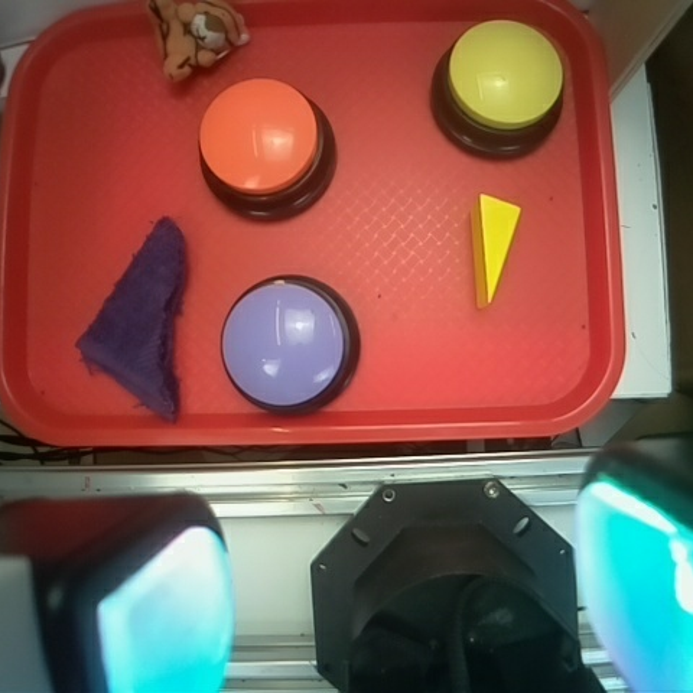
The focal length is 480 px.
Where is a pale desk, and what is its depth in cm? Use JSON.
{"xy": [641, 246], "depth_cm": 31.7}
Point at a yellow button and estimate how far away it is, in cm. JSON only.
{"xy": [503, 85], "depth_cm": 28.6}
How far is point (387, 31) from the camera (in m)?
0.316
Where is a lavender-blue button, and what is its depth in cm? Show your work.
Location: (289, 344)
Edges: (241, 394), (338, 297)
Span in pixels = √((338 - 241)² + (394 - 297)²) = 137 px
Real span ≈ 8.1 cm
Depth = focal length × real span / span in pixels = 480 × 8.1 / 137 = 28.4 cm
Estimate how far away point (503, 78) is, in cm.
28.5
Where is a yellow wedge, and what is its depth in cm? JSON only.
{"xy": [493, 249], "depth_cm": 28.0}
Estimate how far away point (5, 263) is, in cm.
28.7
